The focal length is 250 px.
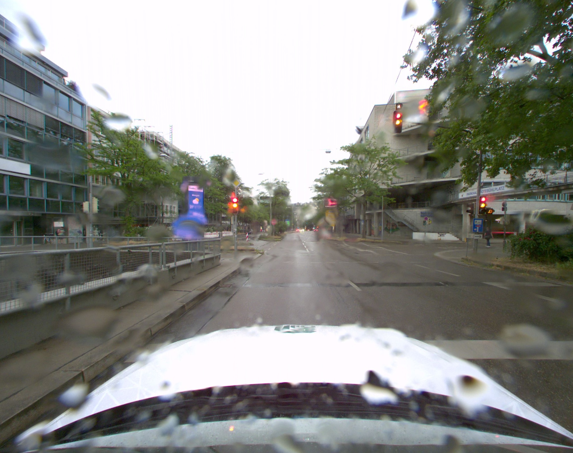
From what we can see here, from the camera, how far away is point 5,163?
2073 cm

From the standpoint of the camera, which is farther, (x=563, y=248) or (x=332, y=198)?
(x=332, y=198)

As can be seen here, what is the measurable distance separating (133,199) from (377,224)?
37934mm

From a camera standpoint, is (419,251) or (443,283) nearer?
(443,283)

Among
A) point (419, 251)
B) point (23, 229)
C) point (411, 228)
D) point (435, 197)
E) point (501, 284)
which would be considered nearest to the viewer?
point (501, 284)

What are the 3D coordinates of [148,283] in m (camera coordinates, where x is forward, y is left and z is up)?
(5.54, 3.03, -1.24)

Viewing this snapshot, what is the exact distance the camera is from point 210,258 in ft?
30.6

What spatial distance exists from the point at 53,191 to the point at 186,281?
1295 inches

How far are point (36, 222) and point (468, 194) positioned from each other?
44522 millimetres

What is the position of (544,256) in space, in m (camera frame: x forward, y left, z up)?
(9.55, -10.11, -1.16)

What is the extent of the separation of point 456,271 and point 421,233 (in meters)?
30.5

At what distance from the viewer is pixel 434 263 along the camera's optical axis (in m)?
11.5

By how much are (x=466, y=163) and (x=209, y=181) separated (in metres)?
48.6

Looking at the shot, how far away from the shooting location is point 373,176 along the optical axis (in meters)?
37.5

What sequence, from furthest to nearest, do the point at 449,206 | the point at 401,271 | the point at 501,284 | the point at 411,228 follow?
the point at 411,228 > the point at 449,206 > the point at 401,271 > the point at 501,284

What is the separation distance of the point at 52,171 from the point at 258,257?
24445mm

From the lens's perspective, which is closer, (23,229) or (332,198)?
(23,229)

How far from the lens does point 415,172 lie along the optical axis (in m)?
41.0

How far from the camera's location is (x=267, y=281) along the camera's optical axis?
7.72 m

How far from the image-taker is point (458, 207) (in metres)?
33.4

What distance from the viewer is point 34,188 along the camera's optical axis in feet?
78.6

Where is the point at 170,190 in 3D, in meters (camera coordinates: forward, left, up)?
(34.41, 15.66, 4.84)

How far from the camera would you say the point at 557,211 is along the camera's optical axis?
32.7 meters
